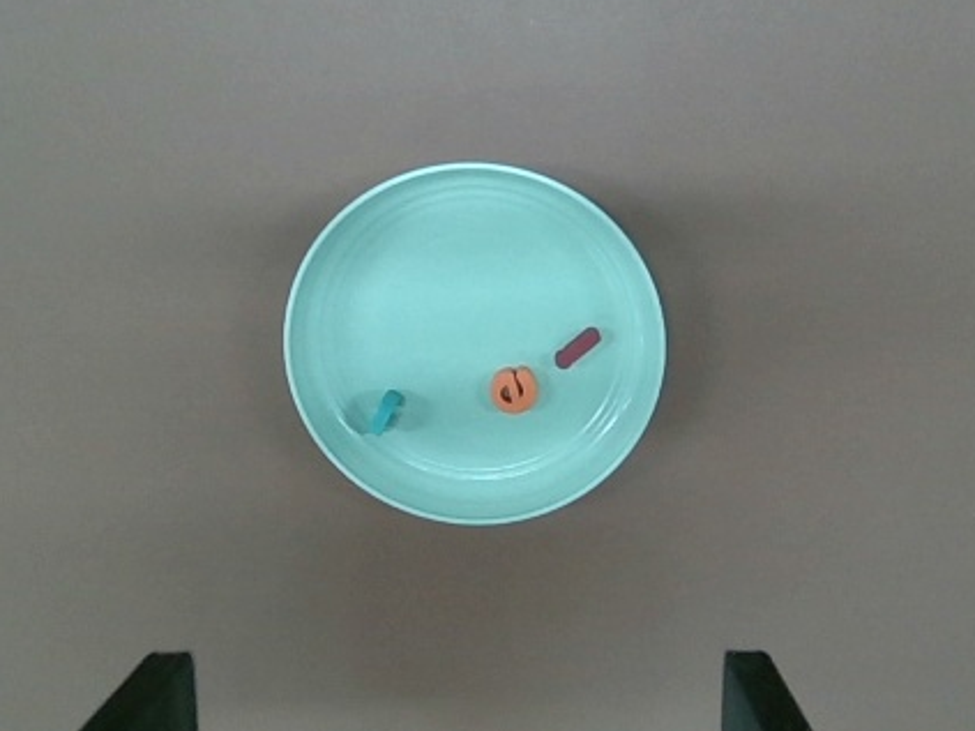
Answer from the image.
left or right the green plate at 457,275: left
